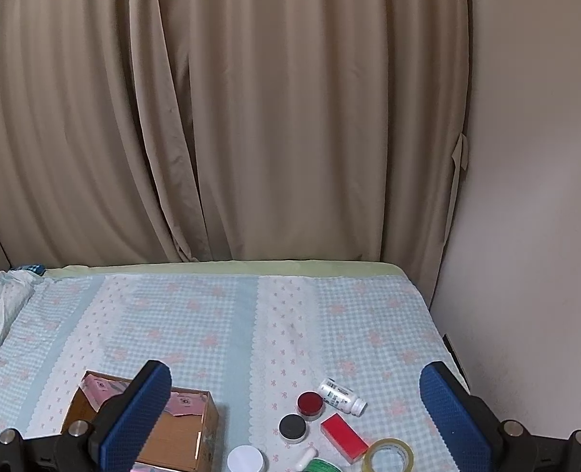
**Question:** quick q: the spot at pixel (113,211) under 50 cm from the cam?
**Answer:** nope

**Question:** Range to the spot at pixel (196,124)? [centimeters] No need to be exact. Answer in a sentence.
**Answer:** The z-distance from the camera to the spot at pixel (196,124) is 88 cm.

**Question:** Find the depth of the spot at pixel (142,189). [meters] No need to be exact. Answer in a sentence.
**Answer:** In this image, the depth of the spot at pixel (142,189) is roughly 0.92 m.

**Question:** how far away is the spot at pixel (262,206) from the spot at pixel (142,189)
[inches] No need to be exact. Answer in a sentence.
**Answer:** Going straight from the spot at pixel (142,189) to the spot at pixel (262,206) covers 17 in.

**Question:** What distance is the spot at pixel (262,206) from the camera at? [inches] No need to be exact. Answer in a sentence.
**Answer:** From where the picture was taken, the spot at pixel (262,206) is about 38 in away.

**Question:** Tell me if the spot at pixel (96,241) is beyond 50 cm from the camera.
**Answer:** yep

